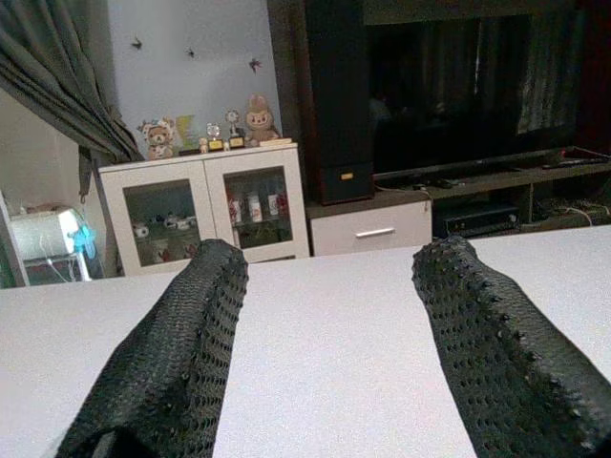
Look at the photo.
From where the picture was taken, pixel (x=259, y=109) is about 1325 mm away.
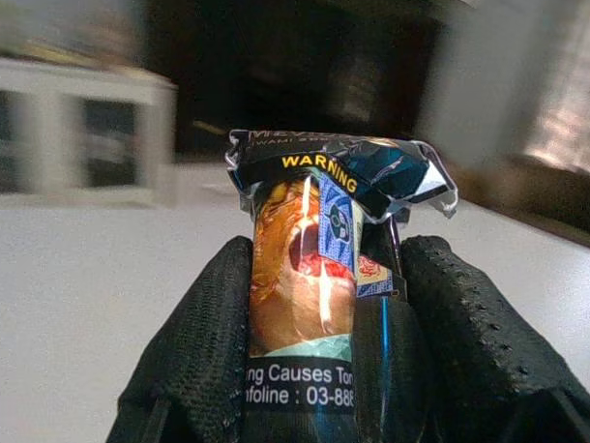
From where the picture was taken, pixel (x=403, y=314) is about 75 mm away.
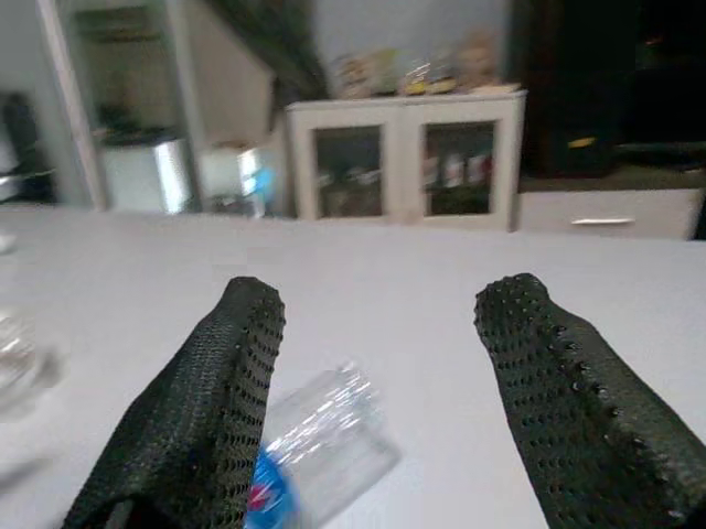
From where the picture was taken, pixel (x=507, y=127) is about 1078 mm away.
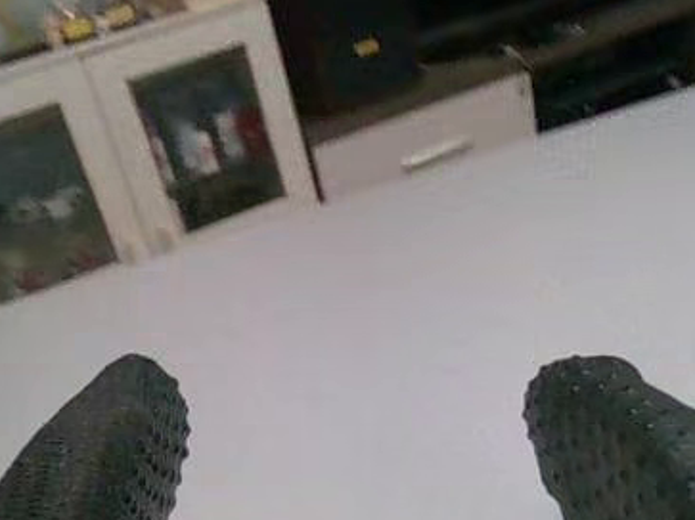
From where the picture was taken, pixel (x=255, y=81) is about 1194 mm away.
